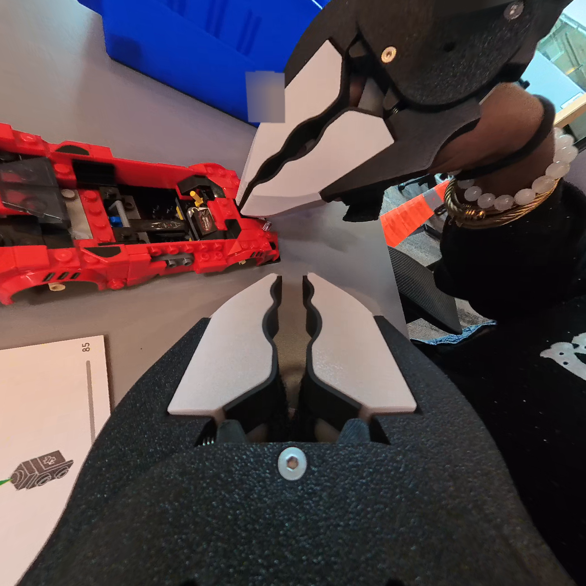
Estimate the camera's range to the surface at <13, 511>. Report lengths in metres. Depth: 0.079 metres.
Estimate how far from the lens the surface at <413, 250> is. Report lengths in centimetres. About 199.8 centimetres from the camera.
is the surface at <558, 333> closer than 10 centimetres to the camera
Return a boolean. False
